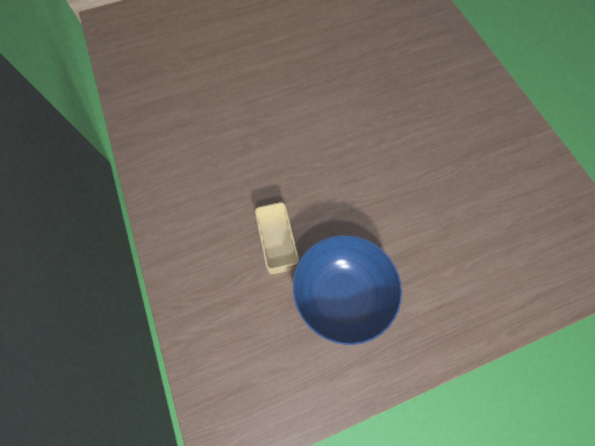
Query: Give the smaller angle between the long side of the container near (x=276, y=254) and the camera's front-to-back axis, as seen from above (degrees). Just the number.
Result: 13
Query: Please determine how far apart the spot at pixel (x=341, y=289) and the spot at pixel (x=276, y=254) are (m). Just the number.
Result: 0.14
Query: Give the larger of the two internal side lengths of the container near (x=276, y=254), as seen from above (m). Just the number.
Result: 0.12
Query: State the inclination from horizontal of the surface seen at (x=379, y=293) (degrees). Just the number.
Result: 45
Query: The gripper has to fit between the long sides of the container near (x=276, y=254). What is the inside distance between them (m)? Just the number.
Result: 0.06
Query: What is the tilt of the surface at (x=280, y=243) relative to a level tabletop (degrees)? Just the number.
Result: 0
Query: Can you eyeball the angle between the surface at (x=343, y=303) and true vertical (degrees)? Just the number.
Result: 90
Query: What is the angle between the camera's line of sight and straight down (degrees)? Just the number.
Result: 20
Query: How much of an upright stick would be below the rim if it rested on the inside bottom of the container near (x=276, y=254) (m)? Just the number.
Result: 0.04
